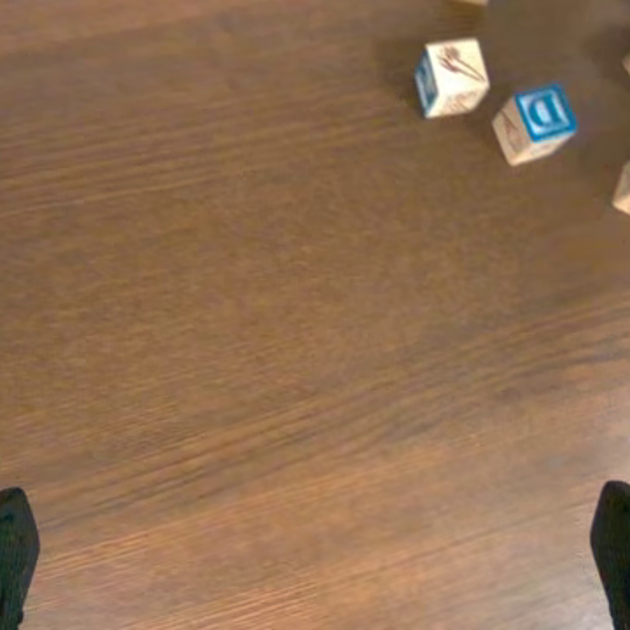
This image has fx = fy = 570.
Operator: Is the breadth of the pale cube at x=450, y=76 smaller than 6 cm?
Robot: yes
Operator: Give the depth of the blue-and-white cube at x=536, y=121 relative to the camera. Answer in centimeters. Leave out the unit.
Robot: 31
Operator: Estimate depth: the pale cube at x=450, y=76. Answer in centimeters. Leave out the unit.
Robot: 32
